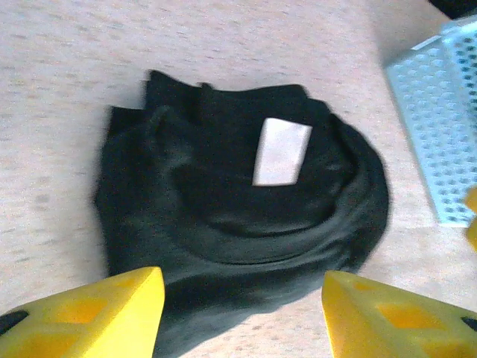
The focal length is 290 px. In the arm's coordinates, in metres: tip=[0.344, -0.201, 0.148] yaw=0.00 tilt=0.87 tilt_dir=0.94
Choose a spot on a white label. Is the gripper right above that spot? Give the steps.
White label: pixel (282, 151)
Going straight down, the gripper lands at: (157, 263)
Offset right in the picture ≈ 0.078 m
Offset up in the picture ≈ 0.073 m
Picture right, in the arm's axes = (cos(yaw), sin(yaw)) = (cos(0.00), sin(0.00)) = (1.000, 0.000)
Picture up, in the arm's axes = (-sin(yaw), cos(yaw)) = (0.000, 1.000)
Move = offset right · picture right + offset up · picture up = 0.078 · (1.000, 0.000) + 0.073 · (0.000, 1.000) = (0.078, 0.073) m
Target = tip + move = (0.344, -0.201) + (0.078, 0.073) = (0.422, -0.128) m
Distance to move = √(0.078² + 0.073²) = 0.107 m
Lined up (within 0.02 m)? 0.107 ≥ 0.02, so no
